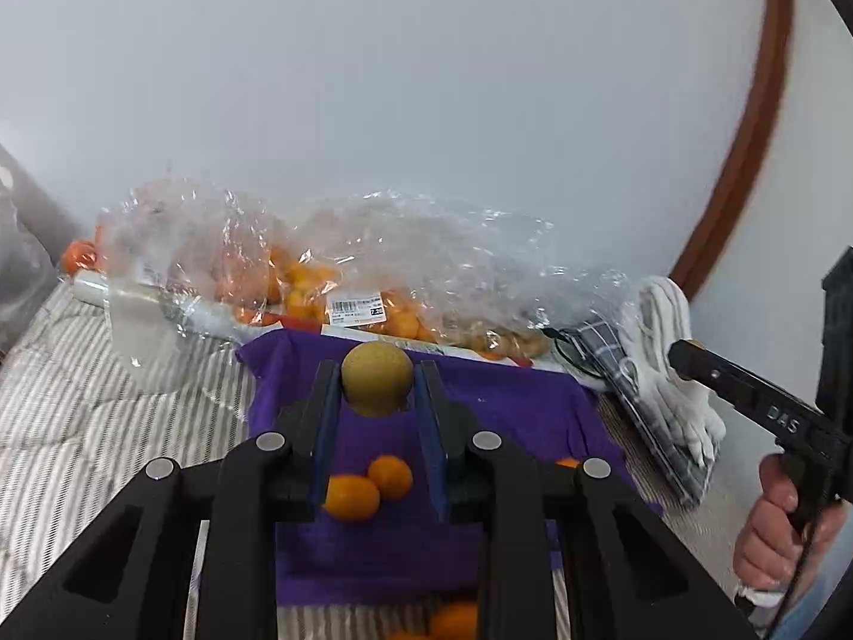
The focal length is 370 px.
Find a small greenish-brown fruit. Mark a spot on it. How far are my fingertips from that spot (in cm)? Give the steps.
Where the fingertips would meet: pixel (376, 373), depth ≈ 13.1 cm
Small greenish-brown fruit: pixel (377, 371), depth ≈ 11.0 cm
Forward = object depth - fingertip depth = 11.0 - 13.1 = -2.1 cm
Right of the fingertips ≈ 0.0 cm
Down from the fingertips ≈ -0.6 cm
Straight-line distance = √(forward² + right² + down²) = √((-2.1)² + 0.0² + (-0.6)²) = 2.2 cm
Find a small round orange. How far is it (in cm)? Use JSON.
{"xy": [390, 474], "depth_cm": 22.0}
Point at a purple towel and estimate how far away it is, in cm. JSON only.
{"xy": [393, 557], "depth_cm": 18.8}
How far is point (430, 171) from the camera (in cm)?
40.3
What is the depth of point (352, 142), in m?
0.374
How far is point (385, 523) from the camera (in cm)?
20.9
